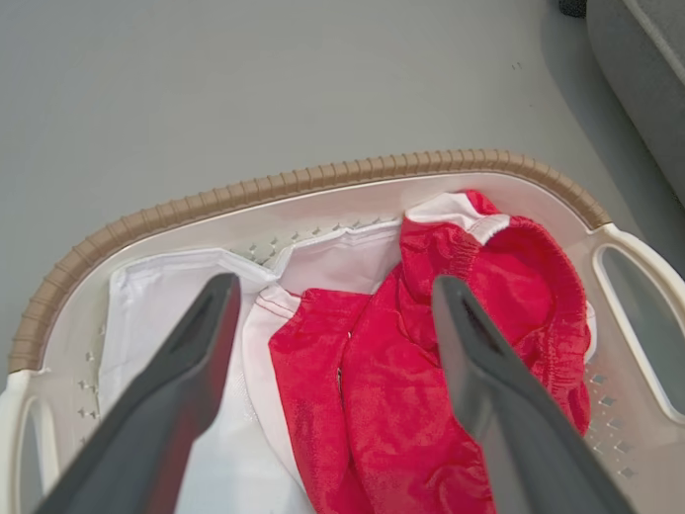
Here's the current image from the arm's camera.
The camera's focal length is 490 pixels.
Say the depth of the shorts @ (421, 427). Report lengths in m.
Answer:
~0.267 m
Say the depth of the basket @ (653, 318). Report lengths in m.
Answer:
~0.425 m
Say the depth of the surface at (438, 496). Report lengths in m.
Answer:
~0.254 m
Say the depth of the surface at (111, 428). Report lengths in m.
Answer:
~0.068 m
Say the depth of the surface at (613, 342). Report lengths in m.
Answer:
~0.268 m
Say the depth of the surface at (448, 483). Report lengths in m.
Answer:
~0.254 m
